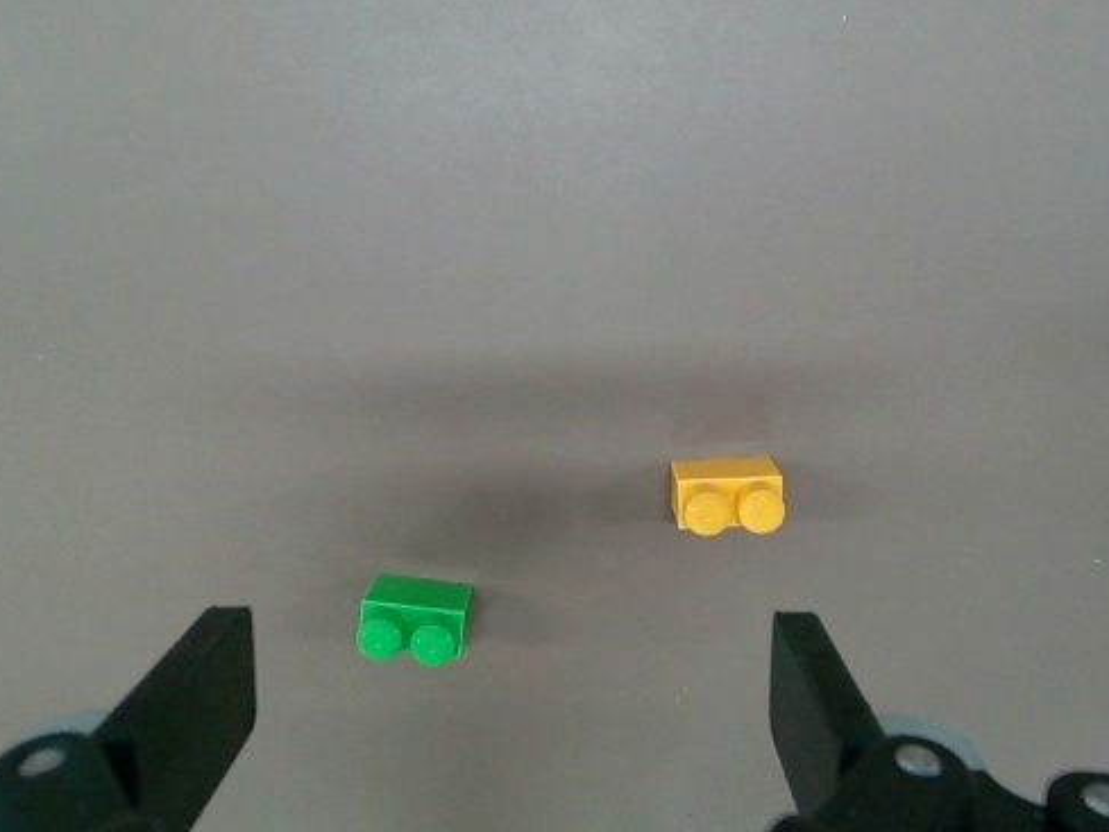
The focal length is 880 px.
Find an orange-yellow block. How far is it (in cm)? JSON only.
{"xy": [717, 493], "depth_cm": 51.1}
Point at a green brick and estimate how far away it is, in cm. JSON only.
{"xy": [407, 610], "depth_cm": 52.7}
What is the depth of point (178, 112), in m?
0.526
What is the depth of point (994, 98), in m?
0.521
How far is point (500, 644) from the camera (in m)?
0.570
